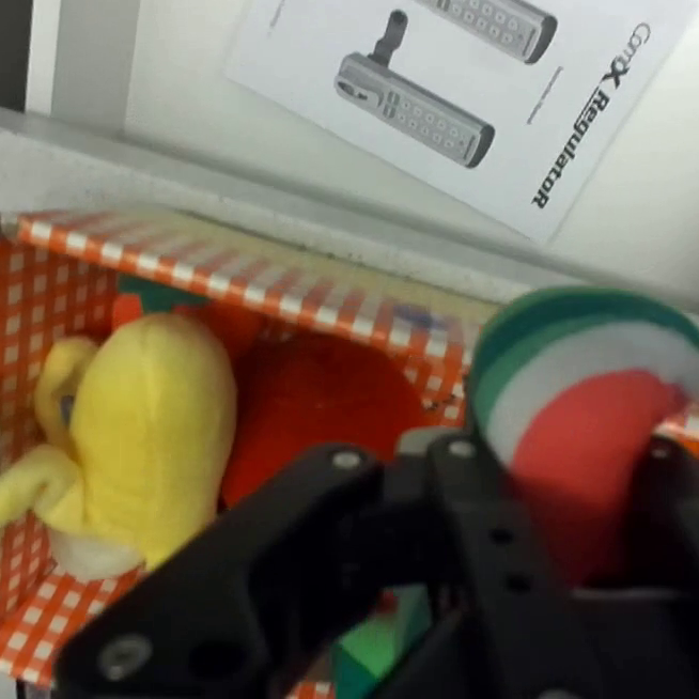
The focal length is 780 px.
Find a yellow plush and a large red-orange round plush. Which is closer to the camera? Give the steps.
Yellow plush: at (119, 481), depth ≈ 24.2 cm
Large red-orange round plush: at (328, 392), depth ≈ 27.5 cm
Compare the depths: 24.2 < 27.5
Closer: yellow plush
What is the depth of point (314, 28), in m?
0.441
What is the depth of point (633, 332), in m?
0.141
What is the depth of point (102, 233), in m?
0.231
